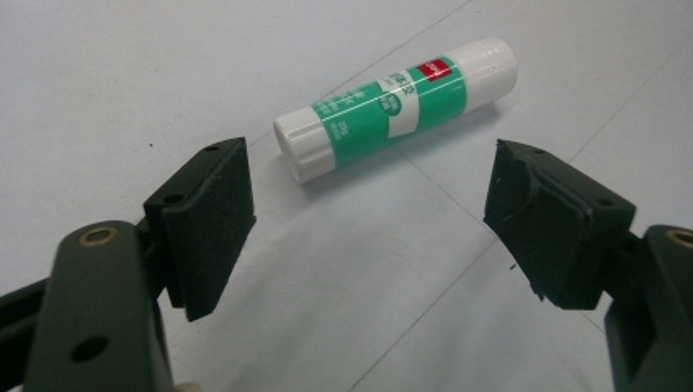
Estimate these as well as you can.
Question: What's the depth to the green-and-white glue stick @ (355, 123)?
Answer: It's 12.5 centimeters away.

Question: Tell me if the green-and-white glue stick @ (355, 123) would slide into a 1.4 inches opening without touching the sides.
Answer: yep

